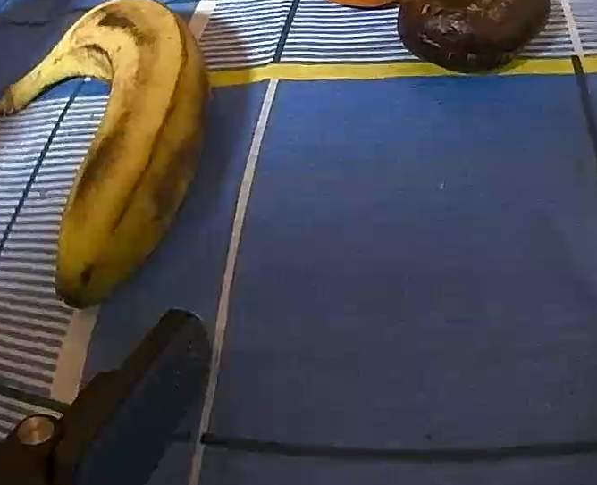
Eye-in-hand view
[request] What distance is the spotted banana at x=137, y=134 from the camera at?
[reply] It's roughly 13.2 cm from the lens.
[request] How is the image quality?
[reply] The image is a bit soft and grainy, with dim, uneven lighting.
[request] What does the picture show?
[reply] A ripe banana lies on a blue patterned cloth, with a dark brown rounded object and part of an orange item at the top edge and a dark gripper finger at the lower left.
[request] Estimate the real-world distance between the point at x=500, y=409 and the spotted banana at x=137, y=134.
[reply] 10.3 cm or so.
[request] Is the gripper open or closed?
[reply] Can't tell; only one finger is visible
